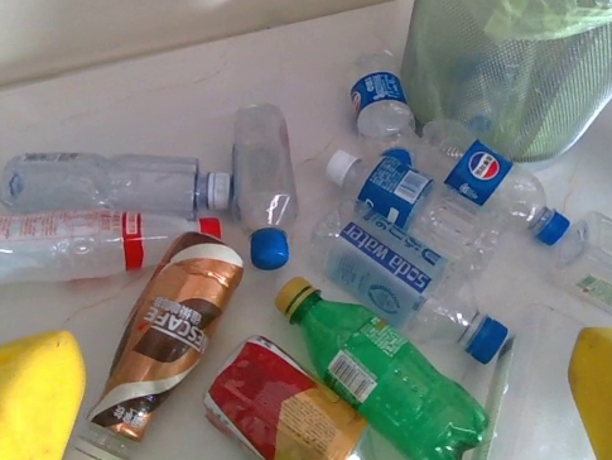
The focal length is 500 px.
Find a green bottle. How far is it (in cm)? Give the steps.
Location: (362, 358)
Endpoints: (281, 289), (465, 449)
Size in pixels = sqrt((465 - 281)**2 + (449 - 289)**2) = 244 px
True size ~ 15.5 cm
Depth = focal length * true size / size in pixels = 500 * 15.5 / 244 = 31.8 cm
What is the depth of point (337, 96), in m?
0.579
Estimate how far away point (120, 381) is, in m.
0.307
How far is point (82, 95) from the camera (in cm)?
53.7
